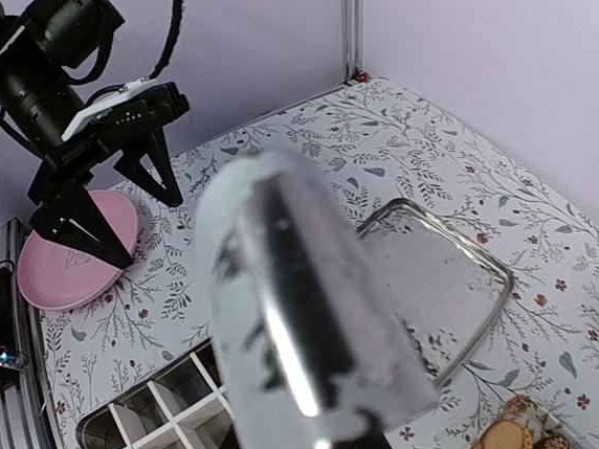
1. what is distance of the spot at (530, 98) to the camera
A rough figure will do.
42 centimeters
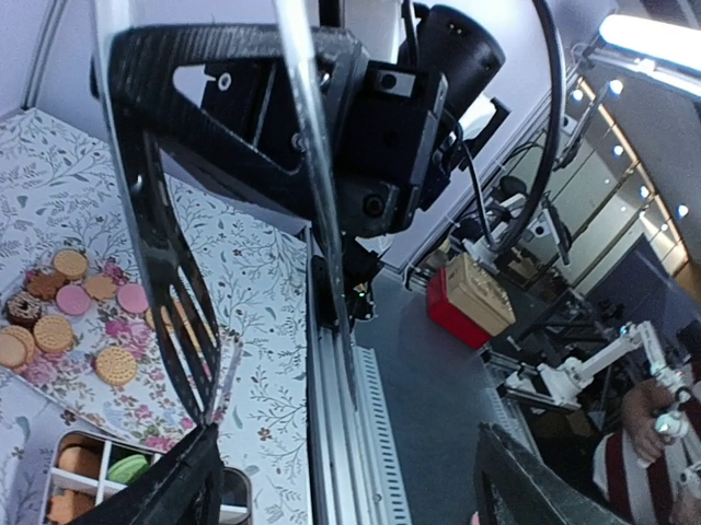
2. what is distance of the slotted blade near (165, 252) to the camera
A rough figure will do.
8 centimeters
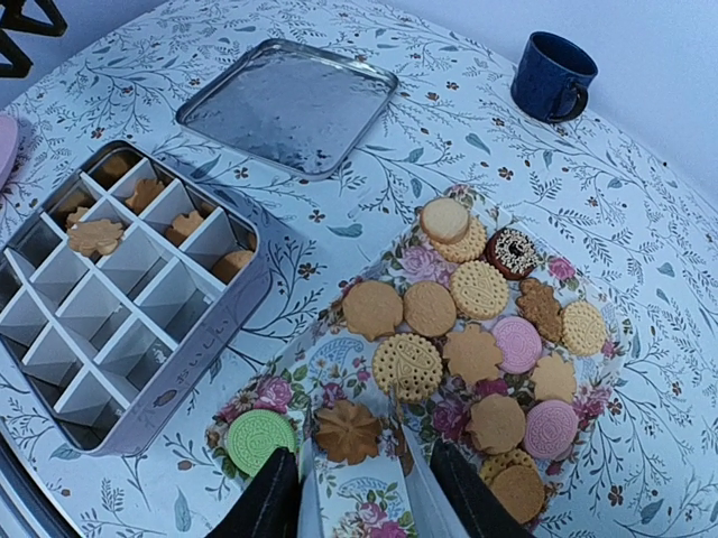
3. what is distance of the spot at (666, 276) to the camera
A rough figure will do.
32 centimeters
